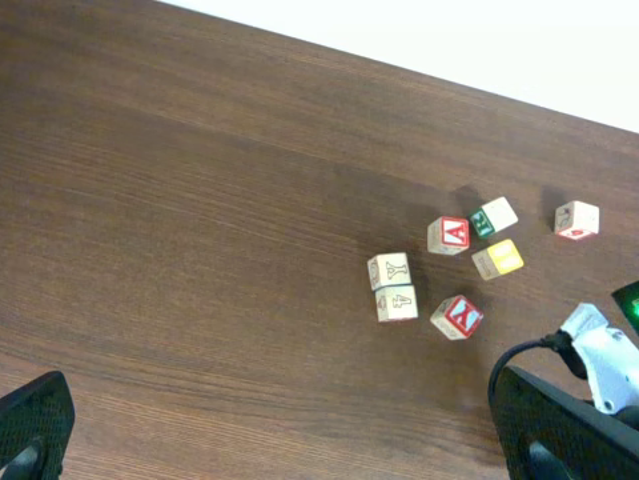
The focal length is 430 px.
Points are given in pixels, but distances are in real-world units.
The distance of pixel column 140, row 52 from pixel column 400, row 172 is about 32.1 cm.
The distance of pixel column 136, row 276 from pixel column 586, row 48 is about 51.5 cm.
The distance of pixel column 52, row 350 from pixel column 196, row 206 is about 18.6 cm.
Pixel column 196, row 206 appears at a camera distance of 43.1 cm.
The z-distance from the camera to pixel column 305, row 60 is 50.9 cm.
